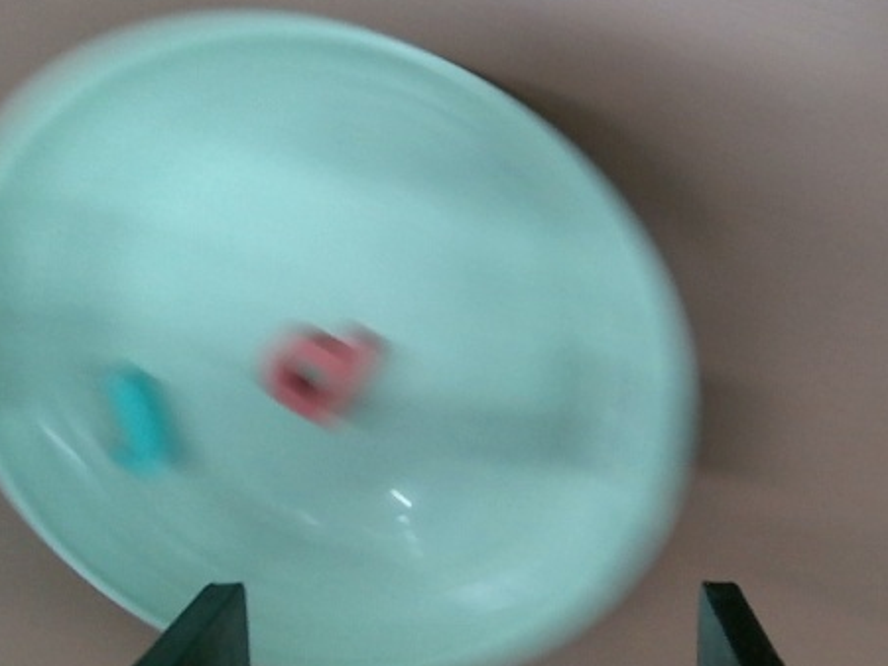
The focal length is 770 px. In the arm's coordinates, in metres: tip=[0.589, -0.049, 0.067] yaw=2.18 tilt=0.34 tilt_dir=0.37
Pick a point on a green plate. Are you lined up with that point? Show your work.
Green plate: pixel (213, 184)
Where the gripper would land: (505, 435)
Error right in the picture ~ -0.076 m
Error up in the picture ~ 0.074 m
Picture right, in the arm's axes = (cos(yaw), sin(yaw)) = (cos(2.18), sin(2.18)) = (-0.572, 0.820)
Picture up, in the arm's axes = (-sin(yaw), cos(yaw)) = (-0.820, -0.572)
Move = error right * picture right + error up * picture up = -0.076 * (-0.572, 0.820) + 0.074 * (-0.820, -0.572) = (-0.017, -0.105) m
Target = tip + move = (0.589, -0.049) + (-0.017, -0.105) = (0.572, -0.154) m
Distance to move = sqrt((-0.017)**2 + (-0.105)**2) = 0.106 m
Lined up (within 0.02 m)? 0.106 >= 0.02, so no
